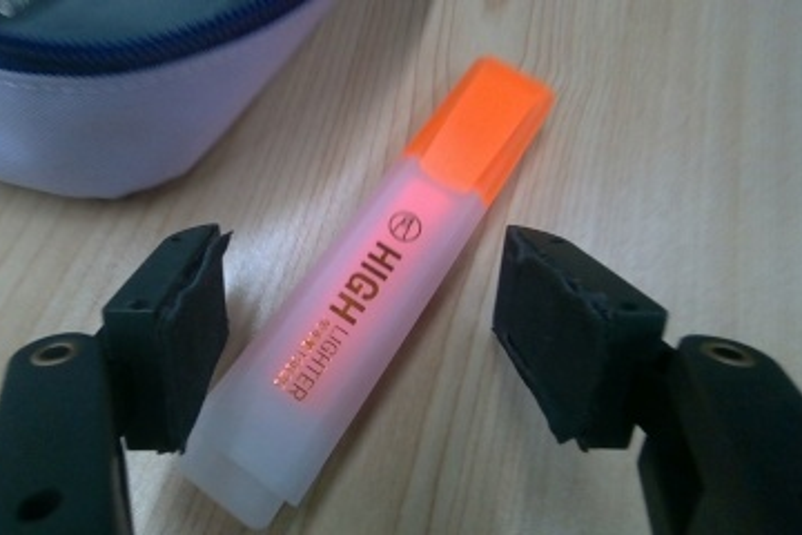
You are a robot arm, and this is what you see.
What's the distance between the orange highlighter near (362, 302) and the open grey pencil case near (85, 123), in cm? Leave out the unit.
6.5
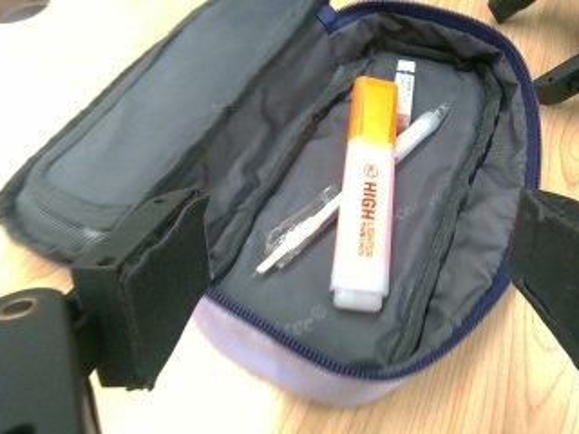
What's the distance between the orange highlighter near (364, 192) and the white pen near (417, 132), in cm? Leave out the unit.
5.9
